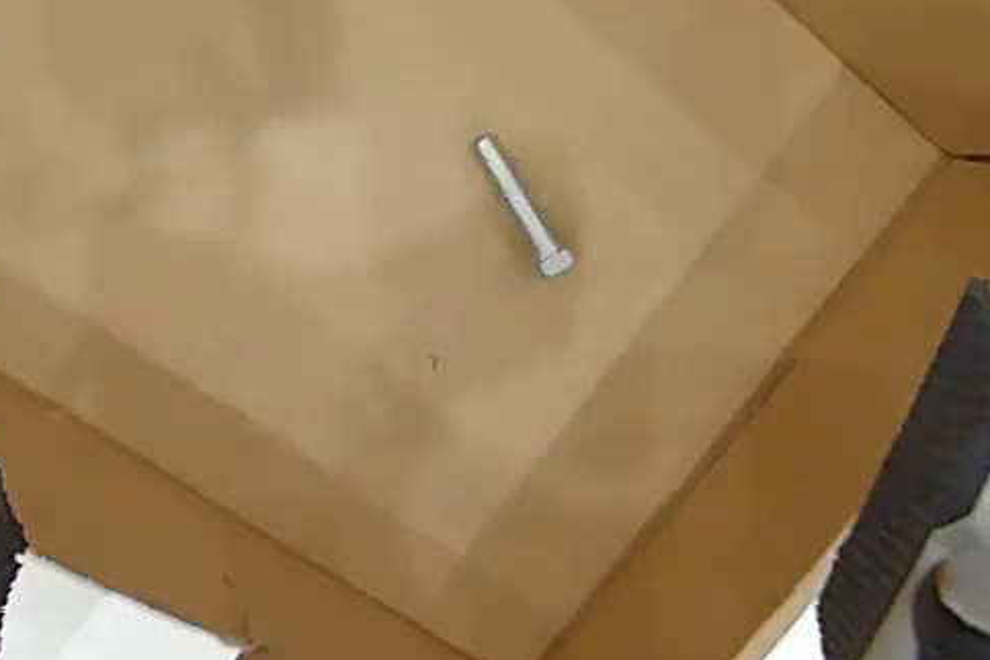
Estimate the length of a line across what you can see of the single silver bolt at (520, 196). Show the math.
Actual size ≈ 4.1 cm
Edge pixels: (487, 134), (562, 273)
Size in pixels = sqrt((562 - 487)^2 + (273 - 134)^2) = 158 px
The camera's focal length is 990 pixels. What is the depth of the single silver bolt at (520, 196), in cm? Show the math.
Distance from the camera = focal length * actual size / size in pixels = 990 * 4.1 / 158 = 25.7 cm
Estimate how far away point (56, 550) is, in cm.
21.0
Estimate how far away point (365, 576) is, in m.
0.284
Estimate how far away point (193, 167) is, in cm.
25.3
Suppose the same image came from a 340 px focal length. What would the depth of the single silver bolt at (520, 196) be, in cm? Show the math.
Distance from the camera = focal length * actual size / size in pixels = 340 * 4.1 / 158 = 8.8 cm
